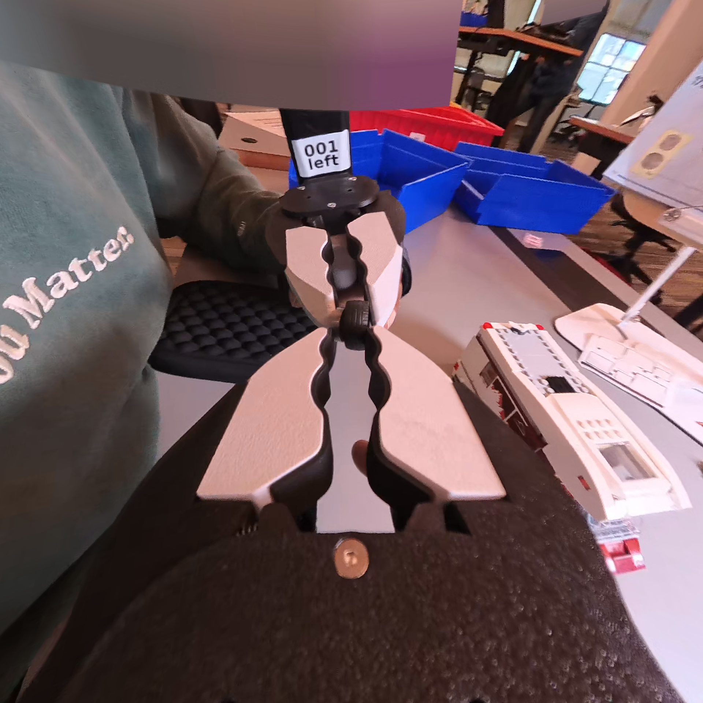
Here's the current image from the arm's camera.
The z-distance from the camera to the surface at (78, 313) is 16 cm.
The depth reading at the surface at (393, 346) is 11 cm.
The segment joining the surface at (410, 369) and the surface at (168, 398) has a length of 23 cm.
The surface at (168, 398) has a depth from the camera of 25 cm.
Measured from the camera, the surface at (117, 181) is 21 cm away.
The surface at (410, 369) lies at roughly 10 cm from the camera.
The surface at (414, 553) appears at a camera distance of 5 cm.
